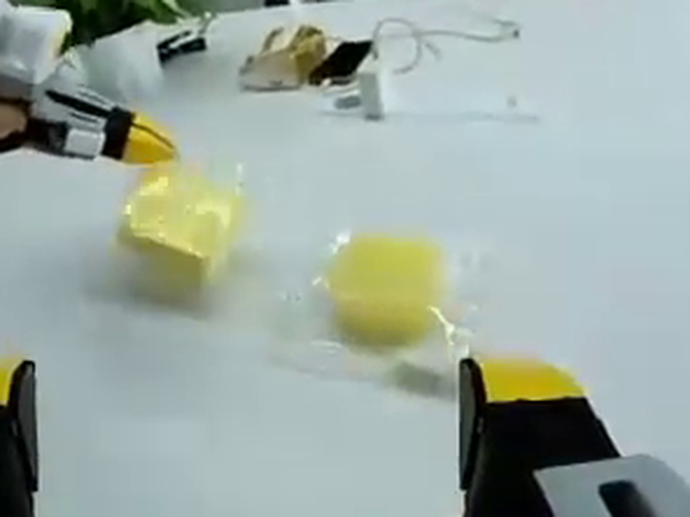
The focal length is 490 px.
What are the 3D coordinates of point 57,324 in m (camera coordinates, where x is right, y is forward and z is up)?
(-0.247, 0.379, -0.070)

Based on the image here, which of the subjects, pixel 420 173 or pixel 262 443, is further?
pixel 420 173

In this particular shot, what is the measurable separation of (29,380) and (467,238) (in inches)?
13.78

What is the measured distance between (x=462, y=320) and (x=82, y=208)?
44.6 cm

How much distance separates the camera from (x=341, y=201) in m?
0.463

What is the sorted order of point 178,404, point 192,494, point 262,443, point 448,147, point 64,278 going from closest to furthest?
point 192,494 → point 262,443 → point 178,404 → point 64,278 → point 448,147

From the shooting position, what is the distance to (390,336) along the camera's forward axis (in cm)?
33.2

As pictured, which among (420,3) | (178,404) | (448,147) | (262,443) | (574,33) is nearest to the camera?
(262,443)

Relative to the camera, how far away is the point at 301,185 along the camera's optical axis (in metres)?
0.494

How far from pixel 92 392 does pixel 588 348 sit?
1.132 feet

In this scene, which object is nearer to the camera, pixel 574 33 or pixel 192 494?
pixel 192 494

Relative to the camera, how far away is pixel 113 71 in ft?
2.431

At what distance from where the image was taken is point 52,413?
1.005 feet

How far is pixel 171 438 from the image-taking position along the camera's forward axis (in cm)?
29.1

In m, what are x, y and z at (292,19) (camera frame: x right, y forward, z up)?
(-0.108, 1.020, 0.542)

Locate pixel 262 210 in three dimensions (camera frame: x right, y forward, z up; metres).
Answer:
(-0.080, 0.472, 0.046)

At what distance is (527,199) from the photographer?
1.372ft

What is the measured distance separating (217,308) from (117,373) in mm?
94

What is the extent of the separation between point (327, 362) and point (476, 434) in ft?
0.790

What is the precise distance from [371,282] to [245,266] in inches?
5.25

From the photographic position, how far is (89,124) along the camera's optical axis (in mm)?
343

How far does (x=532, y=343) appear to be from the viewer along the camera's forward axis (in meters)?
0.310

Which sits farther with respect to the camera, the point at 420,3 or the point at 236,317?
the point at 420,3
